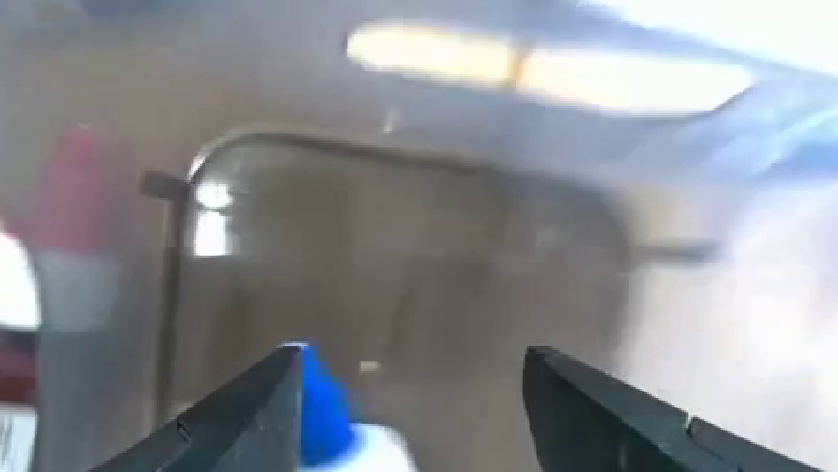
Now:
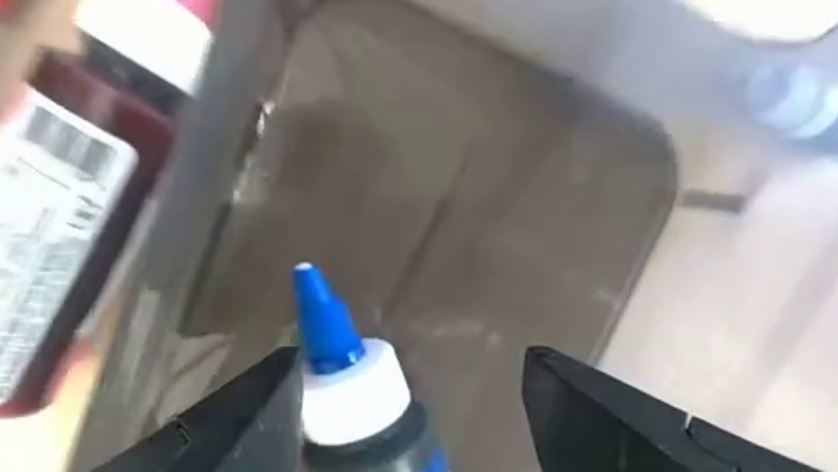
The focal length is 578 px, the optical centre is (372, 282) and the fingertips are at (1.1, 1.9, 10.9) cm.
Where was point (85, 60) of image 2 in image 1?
out of view
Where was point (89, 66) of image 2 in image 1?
out of view
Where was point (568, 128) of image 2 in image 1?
[508, 211]
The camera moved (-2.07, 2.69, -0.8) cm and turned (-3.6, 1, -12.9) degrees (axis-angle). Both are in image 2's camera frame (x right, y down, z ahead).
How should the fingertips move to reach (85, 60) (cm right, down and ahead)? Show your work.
In image 1: out of view, so can't triangulate
Depth ~ 11.5 cm
Right of the camera = (x - centre x) * depth / focal length = (85 - 372) * 11.5 / 578 = -5.7 cm
Down from the camera = (y - centre y) * depth / focal length = (60 - 282) * 11.5 / 578 = -4.4 cm
Offset = (right, down, depth) - fingertips = (-5.7, -4.4, 11.5) - (1.1, 1.9, 10.9) = (-6.8, -6.3, 0.6) cm
Between the fingers? no
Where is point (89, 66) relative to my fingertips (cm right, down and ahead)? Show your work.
In image 1: out of view, so can't triangulate
Depth ~ 11.4 cm
Right of the camera = (x - centre x) * depth / focal length = (89 - 372) * 11.4 / 578 = -5.6 cm
Down from the camera = (y - centre y) * depth / focal length = (66 - 282) * 11.4 / 578 = -4.3 cm
Offset = (right, down, depth) - fingertips = (-5.6, -4.3, 11.4) - (1.1, 1.9, 10.9) = (-6.7, -6.2, 0.5) cm
Between the fingers? no
